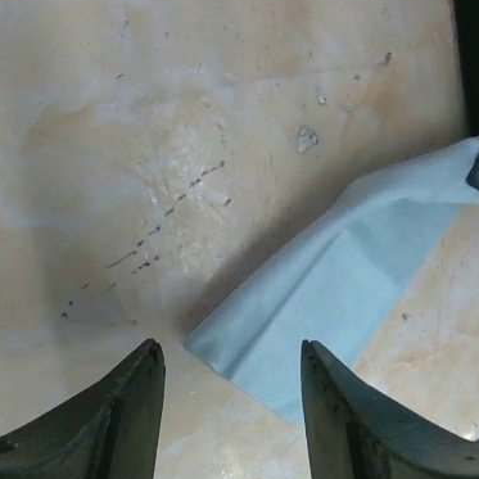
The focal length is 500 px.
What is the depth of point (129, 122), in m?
0.141
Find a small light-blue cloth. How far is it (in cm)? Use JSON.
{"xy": [333, 283], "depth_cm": 18.3}
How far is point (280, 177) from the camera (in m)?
0.169
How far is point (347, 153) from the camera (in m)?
0.179
